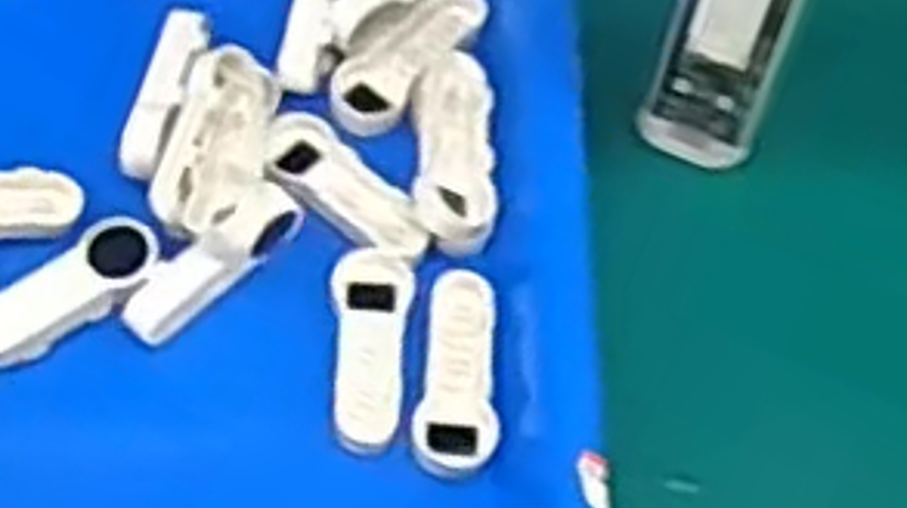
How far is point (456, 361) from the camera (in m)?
0.414
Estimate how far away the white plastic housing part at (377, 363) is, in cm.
42.1
